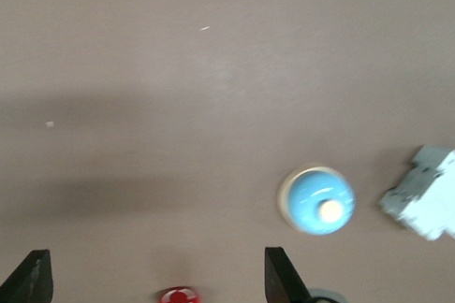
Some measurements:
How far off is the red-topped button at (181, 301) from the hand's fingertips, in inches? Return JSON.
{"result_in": 7.9}

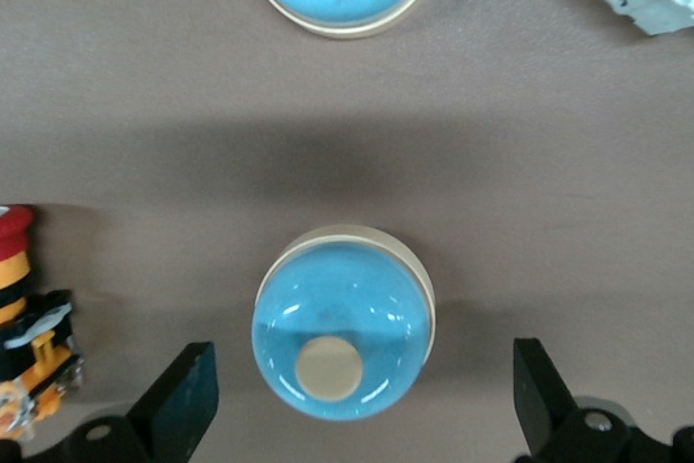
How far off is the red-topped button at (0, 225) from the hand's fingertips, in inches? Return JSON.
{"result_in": 5.0}

